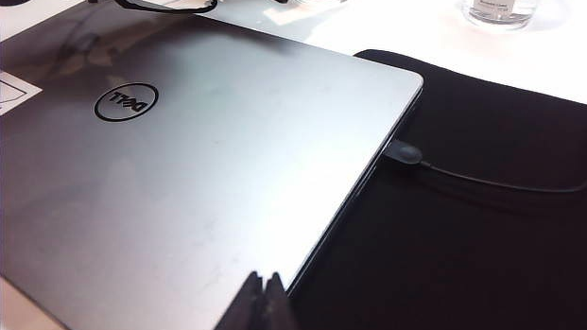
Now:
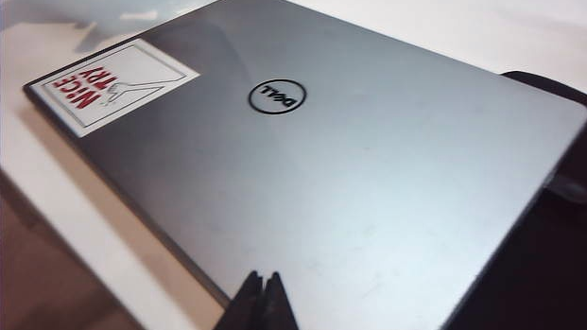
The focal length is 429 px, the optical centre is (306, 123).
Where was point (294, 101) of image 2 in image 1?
[145, 105]
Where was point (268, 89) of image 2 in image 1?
[118, 95]
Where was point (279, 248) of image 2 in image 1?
[119, 258]
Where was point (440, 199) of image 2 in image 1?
[285, 181]
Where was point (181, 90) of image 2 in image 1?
[19, 109]
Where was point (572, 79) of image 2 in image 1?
[418, 51]
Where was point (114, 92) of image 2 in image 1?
out of view
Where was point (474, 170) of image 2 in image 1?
[319, 148]
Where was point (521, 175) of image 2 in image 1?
[360, 146]
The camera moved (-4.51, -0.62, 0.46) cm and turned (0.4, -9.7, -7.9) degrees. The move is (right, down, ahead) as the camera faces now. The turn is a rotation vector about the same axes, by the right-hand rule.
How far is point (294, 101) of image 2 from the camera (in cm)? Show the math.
Match in image 1: (145, 105)
Lens distortion: small
With the camera's turn undone = (145, 105) rotated by (-0.4, 9.7, 7.9) degrees = (227, 93)
Shift in x = 227 - 294 = -67 px
Pixels from centre = 227 - 306 = -79 px
Depth = (focal length * move right - pixels from centre * move ahead) / shift = (429 * (-4.51) - (-79) * 0.46) / (-67) = (-1934.79 - (-36.34)) / (-67) = -1898.45 / (-67) = 28.3 cm
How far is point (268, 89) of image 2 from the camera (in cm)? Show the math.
Match in image 1: (118, 95)
Lens distortion: small
With the camera's turn undone = (118, 95) rotated by (-0.4, 9.7, 7.9) degrees = (204, 80)
Shift in x = 204 - 268 = -64 px
Pixels from centre = 204 - 306 = -102 px
Depth = (focal length * move right - pixels from centre * move ahead) / shift = (429 * (-4.51) - (-102) * 0.46) / (-64) = (-1934.79 - (-46.92)) / (-64) = -1887.87 / (-64) = 29.5 cm
